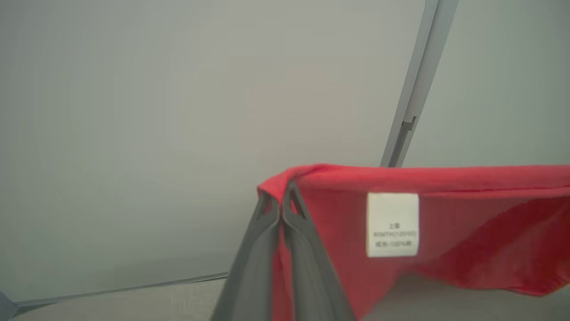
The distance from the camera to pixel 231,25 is 10.6 in.
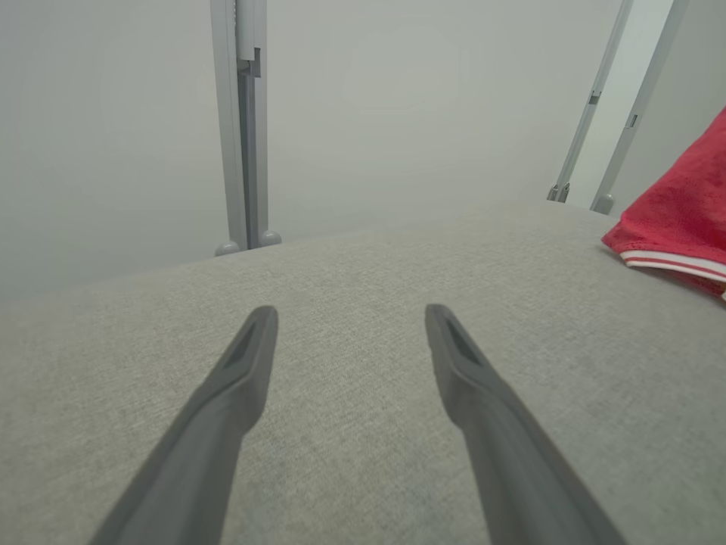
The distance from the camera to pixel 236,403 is 2.9 in.
